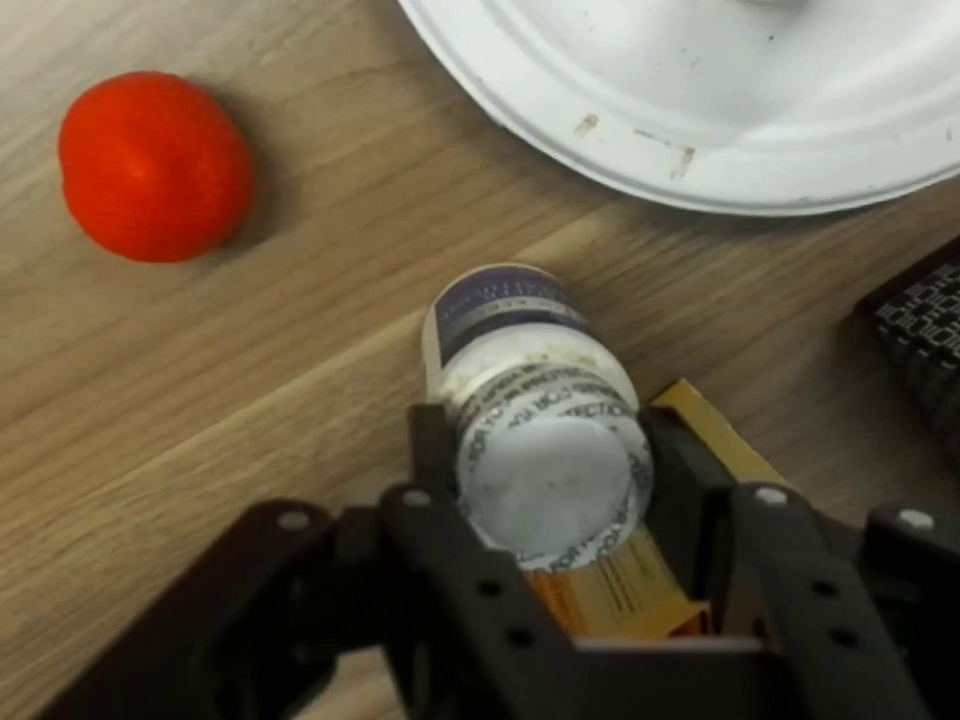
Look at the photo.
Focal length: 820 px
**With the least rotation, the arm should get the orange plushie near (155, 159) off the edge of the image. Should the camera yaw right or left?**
right

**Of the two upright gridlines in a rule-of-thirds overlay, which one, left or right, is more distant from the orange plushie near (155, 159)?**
right

